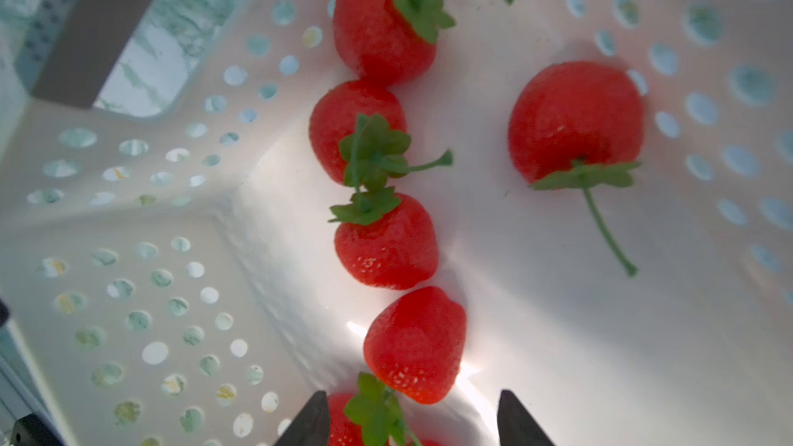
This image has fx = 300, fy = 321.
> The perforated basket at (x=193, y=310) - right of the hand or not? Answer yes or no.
No.
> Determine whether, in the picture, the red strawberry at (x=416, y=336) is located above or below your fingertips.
In the picture, the red strawberry at (x=416, y=336) is above the fingertips.
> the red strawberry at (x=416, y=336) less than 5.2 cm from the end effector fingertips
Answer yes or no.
Yes.
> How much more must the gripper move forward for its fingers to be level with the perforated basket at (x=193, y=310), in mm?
61 mm ahead.
